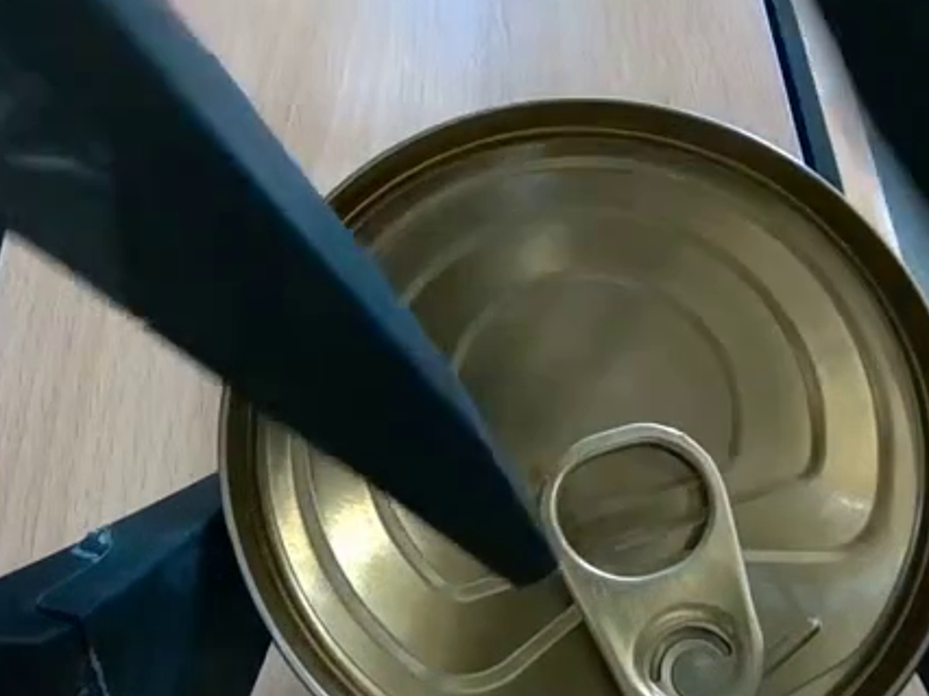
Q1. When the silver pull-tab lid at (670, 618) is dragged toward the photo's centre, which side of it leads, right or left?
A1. left

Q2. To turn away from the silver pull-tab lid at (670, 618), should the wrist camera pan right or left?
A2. left

